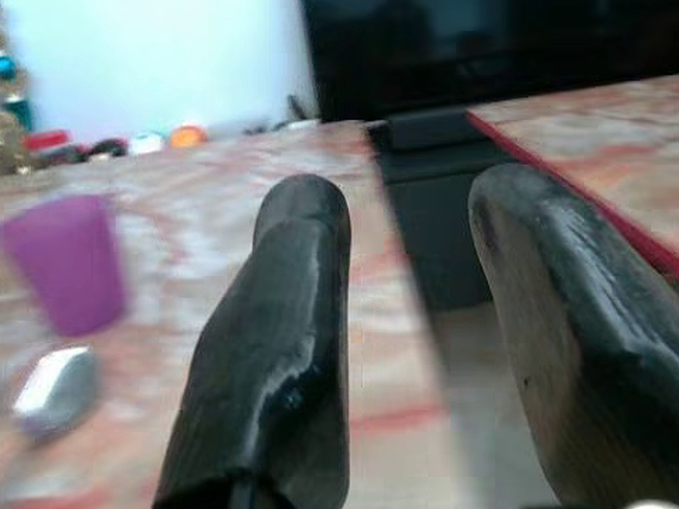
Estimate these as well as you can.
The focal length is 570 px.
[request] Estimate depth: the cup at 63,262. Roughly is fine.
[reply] 37 centimeters
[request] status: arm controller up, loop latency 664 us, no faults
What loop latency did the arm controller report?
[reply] It reported a loop latency of 664 us.
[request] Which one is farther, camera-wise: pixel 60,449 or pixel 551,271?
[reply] Pixel 60,449
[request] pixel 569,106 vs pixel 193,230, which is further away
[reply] Pixel 569,106
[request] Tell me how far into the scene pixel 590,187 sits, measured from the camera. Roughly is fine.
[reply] 52 centimeters
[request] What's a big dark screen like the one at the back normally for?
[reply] It's normally used for watching shows, films or other video.
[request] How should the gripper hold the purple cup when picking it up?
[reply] Grip it gently around the sides and keep it upright so it doesn't get squashed or tipped.
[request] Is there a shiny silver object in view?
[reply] Yes, on the left.
